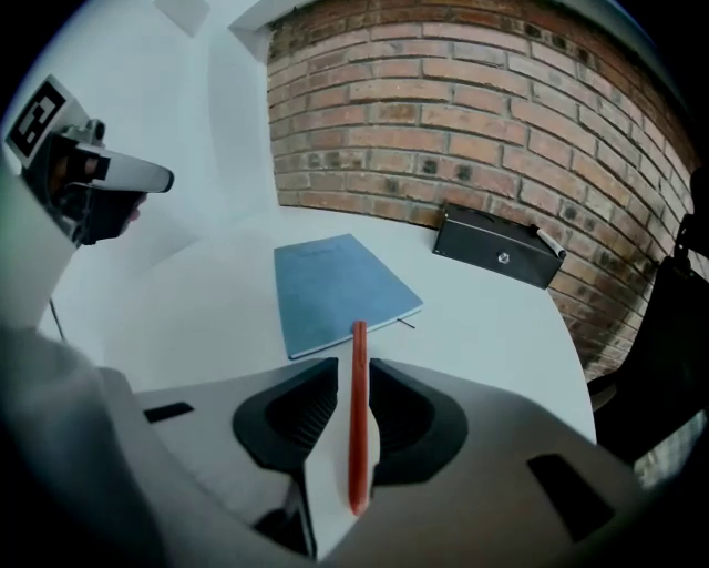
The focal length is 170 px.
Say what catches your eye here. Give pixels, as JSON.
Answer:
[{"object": "red pen", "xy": [358, 422]}]

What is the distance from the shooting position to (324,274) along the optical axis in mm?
239

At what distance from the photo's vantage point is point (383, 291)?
0.208 m

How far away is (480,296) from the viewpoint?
0.664ft

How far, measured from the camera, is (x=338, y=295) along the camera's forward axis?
205 millimetres

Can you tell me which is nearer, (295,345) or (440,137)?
(295,345)

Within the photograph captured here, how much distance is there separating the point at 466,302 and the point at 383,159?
0.368m

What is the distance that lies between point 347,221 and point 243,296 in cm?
30.7

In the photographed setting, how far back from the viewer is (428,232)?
0.376 m

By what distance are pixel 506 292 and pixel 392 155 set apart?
0.372 metres

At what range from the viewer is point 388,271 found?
0.239 metres

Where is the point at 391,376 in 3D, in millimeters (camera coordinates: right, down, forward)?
(21, 53, 82)

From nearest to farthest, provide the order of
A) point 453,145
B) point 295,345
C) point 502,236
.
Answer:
point 295,345 → point 502,236 → point 453,145

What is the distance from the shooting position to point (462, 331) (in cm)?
16.2

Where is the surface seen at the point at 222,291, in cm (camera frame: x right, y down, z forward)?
(-19.4, 1.7, 21.0)

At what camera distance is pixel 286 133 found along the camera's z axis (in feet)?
1.325

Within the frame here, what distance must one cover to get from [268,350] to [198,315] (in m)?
0.129

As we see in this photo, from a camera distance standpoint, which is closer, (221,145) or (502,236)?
(502,236)
